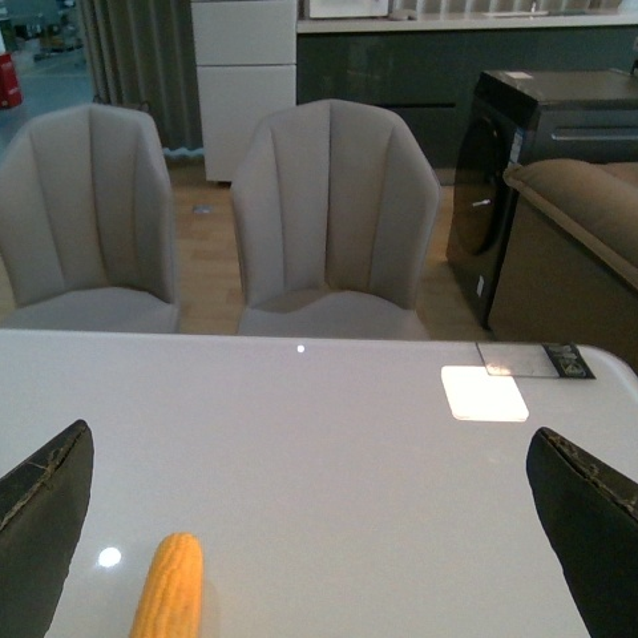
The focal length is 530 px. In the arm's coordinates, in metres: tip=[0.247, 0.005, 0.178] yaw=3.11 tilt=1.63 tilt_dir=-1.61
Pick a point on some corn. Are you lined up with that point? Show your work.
Corn: at (169, 605)
Going straight down, the gripper lands: below the picture
Error right in the picture ≈ -0.085 m
Error up in the picture ≈ 0.163 m
Picture right, in the arm's axes = (cos(yaw), sin(yaw)) = (cos(3.11), sin(3.11)) = (-1.000, 0.032)
Picture up, in the arm's axes = (-sin(yaw), cos(yaw)) = (-0.032, -1.000)
Move = error right · picture right + error up · picture up = -0.085 · (-1.000, 0.032) + 0.163 · (-0.032, -1.000) = (0.080, -0.166) m
New position = tip + move = (0.247, 0.005) + (0.080, -0.166) = (0.327, -0.161) m
Length of the move = √(0.080² + (-0.166)²) = 0.184 m
Lined up (within 0.02 m)? 0.184 ≥ 0.02, so no
